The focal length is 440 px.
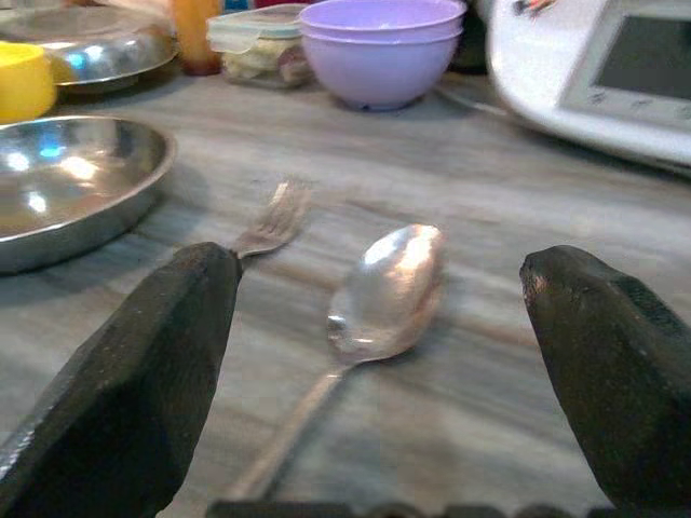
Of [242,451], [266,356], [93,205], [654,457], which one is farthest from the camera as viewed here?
[93,205]

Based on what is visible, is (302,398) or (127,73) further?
(127,73)

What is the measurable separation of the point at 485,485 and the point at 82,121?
0.32 meters

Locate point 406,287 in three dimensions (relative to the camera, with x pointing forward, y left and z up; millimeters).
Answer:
(173, -24, -14)

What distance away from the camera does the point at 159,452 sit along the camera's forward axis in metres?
0.06

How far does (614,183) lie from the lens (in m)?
0.28

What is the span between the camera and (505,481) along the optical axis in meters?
0.13

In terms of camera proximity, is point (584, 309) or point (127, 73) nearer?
point (584, 309)

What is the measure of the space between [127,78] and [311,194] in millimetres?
286

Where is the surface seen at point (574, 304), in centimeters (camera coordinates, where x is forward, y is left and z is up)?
(8.1, -4.2, -1.0)

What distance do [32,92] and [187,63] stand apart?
185 mm

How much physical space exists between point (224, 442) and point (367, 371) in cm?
5.7

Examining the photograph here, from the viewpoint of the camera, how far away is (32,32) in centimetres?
43.0

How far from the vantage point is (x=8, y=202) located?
0.853 ft

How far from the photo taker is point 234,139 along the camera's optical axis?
0.35m

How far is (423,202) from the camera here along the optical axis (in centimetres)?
26.9

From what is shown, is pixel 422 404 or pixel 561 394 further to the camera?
pixel 422 404

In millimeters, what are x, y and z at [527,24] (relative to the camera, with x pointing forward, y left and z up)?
(326, -135, 171)

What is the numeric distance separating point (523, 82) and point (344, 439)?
0.29 metres

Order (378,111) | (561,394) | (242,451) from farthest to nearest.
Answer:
(378,111) → (242,451) → (561,394)

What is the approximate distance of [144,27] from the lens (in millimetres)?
454

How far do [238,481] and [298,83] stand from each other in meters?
0.41

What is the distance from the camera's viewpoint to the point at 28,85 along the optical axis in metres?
0.34
